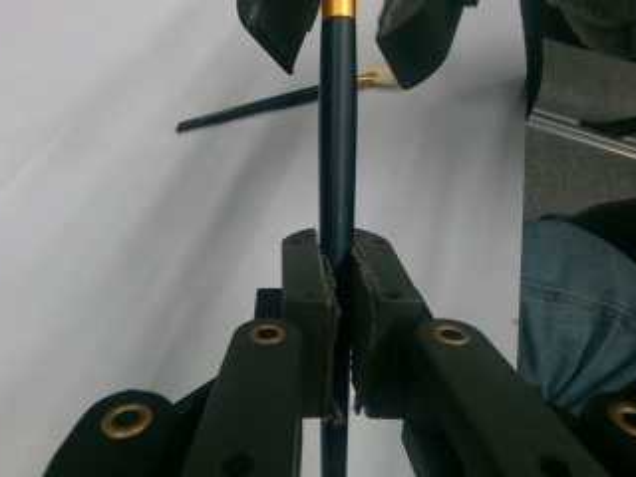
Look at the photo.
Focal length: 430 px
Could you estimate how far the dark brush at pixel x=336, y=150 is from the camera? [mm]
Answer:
91 mm
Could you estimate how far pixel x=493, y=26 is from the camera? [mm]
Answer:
363 mm
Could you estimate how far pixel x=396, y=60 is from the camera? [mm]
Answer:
96 mm
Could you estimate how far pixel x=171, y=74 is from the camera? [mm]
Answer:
283 mm
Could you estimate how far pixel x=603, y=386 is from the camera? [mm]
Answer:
310 mm
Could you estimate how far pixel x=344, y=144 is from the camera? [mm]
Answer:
91 mm
